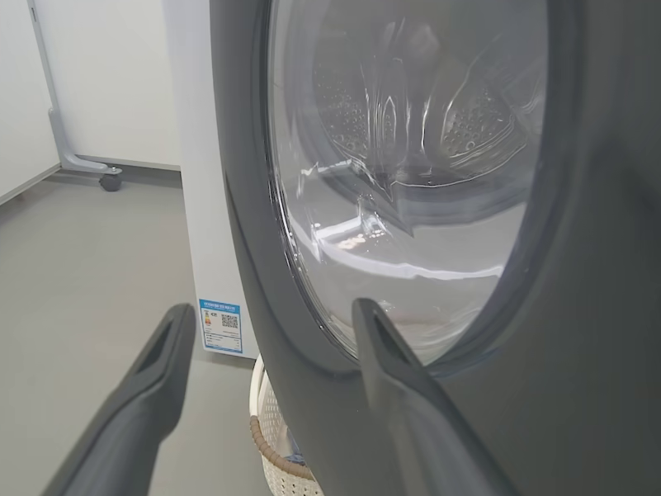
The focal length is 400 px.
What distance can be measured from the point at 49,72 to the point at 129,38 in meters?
0.273

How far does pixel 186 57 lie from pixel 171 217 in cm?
72.1

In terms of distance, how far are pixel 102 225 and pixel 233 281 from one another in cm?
63.2

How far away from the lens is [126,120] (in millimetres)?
1092

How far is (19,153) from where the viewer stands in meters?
0.956

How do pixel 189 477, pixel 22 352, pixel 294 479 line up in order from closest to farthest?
pixel 294 479
pixel 189 477
pixel 22 352

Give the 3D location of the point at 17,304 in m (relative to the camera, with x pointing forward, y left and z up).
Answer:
(0.713, 0.623, -0.111)

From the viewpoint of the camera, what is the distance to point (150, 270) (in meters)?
0.861

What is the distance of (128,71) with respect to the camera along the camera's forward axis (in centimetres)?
102.1

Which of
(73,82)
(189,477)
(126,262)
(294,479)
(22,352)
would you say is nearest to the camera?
(294,479)

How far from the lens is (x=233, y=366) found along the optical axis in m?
0.667

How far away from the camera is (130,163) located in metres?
1.167

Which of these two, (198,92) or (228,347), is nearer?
(198,92)

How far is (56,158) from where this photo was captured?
1103mm

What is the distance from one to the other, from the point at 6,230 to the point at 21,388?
569 mm

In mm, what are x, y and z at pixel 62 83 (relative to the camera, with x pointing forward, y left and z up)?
(1039, 748, 465)

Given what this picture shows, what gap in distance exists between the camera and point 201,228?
0.542 meters

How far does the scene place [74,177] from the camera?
48.27 inches

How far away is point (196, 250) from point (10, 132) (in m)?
0.777

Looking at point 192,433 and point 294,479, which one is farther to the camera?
point 192,433

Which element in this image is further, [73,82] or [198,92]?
[73,82]

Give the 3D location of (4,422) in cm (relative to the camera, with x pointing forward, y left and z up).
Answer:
(51.0, 47.7, -25.7)

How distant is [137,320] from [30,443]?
274 millimetres
